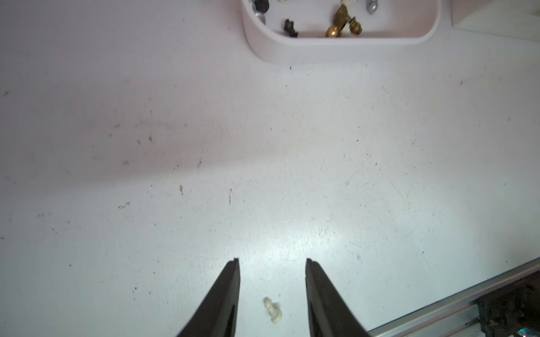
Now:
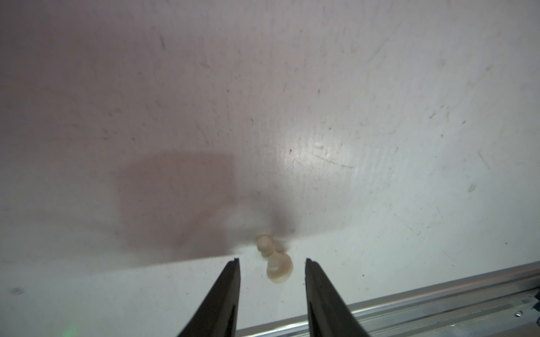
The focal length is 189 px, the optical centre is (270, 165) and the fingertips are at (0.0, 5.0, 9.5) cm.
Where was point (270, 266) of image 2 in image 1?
[272, 315]
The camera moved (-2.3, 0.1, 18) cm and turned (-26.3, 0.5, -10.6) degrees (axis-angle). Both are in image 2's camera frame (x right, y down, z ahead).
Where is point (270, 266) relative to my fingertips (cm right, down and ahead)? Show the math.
Match in image 1: (272, 315)
Lens distortion: small, but non-square pixels can throw off triangulation
Estimated depth ≈ 10.4 cm
Right of the camera ≈ 0.0 cm
Down from the camera ≈ 5.2 cm
From the fingertips = (right, down, depth) − fingertips = (0.0, 5.2, 10.4) − (0.0, 5.0, 9.5) = (0.0, 0.2, 0.9) cm
Would the fingertips close on that exact spot? maybe
